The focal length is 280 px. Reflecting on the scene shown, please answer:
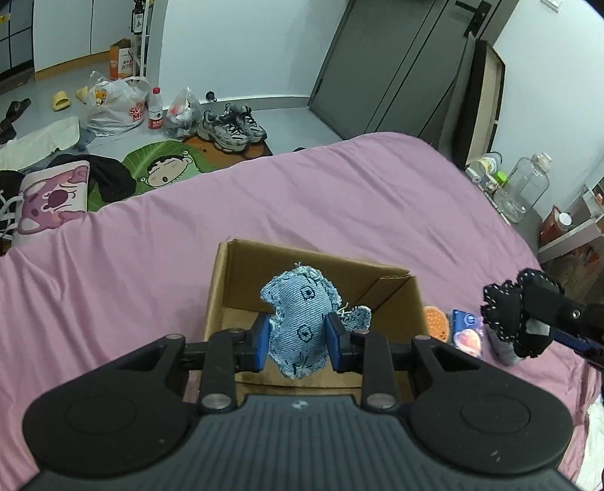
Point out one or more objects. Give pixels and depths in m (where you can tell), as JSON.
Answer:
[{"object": "open cardboard box", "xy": [242, 264], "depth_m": 0.199}, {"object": "blue denim soft toy", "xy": [300, 321], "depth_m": 0.136}, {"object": "cartoon mat", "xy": [166, 168], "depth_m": 0.911}, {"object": "pink bed", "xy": [340, 196], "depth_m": 0.379}, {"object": "clear jug", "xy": [523, 189]}]

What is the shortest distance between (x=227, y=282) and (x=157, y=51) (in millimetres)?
1148

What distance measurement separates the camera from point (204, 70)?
0.986 m

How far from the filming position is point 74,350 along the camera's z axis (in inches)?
6.70

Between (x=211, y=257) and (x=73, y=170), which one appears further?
(x=73, y=170)

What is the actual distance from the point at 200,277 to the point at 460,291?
1.079 ft

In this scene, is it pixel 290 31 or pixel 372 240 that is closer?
pixel 372 240

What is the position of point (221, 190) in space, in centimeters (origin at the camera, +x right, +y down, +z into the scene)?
(-9.3, -7.5, 32.5)

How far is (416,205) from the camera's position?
0.420 meters

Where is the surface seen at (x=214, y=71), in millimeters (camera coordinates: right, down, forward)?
(-372, -801, 1019)

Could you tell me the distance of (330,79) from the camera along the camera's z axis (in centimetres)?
134.0

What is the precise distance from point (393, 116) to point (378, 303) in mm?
1193

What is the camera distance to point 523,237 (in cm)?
59.4

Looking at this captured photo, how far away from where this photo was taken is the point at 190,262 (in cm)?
25.9

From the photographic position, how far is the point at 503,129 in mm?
782

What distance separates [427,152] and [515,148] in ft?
1.946

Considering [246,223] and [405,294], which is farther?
[246,223]

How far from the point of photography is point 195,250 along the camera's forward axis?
26.8cm
